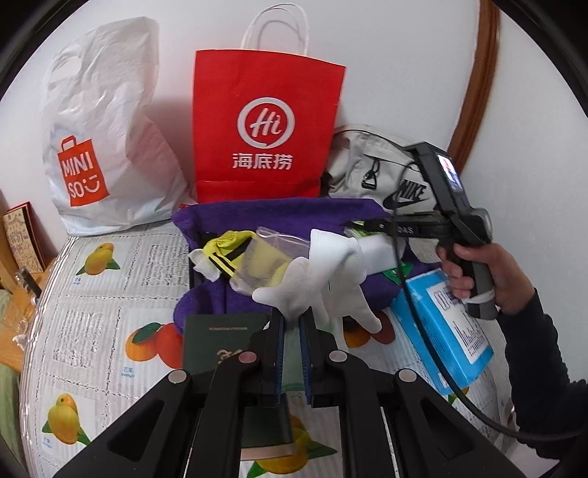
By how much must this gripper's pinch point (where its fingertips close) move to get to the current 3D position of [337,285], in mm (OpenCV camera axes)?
(30, -15, 10)

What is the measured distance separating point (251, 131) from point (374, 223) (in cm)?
22.6

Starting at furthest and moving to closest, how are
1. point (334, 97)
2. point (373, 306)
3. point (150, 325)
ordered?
point (334, 97) > point (373, 306) > point (150, 325)

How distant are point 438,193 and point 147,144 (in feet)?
1.185

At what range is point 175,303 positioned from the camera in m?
0.236

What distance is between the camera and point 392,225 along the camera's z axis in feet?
0.780

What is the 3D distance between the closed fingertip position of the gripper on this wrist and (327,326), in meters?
0.027

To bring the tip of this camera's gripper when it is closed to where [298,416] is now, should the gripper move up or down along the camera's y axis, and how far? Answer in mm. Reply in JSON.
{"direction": "down", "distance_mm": 119}

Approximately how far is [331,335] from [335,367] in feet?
0.083

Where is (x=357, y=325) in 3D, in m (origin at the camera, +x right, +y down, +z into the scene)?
(0.082, 0.086, 0.260)

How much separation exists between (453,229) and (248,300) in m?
0.243

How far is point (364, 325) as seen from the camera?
0.529ft

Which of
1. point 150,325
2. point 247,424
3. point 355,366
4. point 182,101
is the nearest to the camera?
point 355,366

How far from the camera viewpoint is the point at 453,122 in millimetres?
475

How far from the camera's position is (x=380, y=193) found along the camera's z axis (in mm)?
414

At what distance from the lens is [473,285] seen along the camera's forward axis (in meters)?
0.202

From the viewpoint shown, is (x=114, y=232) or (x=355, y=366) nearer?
(x=355, y=366)

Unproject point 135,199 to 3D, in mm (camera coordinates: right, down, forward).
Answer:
(-223, -80, 262)

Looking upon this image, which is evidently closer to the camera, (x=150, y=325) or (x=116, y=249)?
(x=150, y=325)

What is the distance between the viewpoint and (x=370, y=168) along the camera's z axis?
400 millimetres

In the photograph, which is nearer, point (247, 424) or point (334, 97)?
point (247, 424)

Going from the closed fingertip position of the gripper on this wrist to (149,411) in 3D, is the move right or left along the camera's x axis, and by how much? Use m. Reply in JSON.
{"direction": "left", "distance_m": 0.043}

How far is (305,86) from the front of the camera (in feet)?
0.871

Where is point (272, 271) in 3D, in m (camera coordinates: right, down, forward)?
(-0.020, 0.018, 0.251)

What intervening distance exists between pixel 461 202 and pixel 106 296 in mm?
433

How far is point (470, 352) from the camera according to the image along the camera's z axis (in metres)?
0.183

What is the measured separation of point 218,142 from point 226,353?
0.966 feet
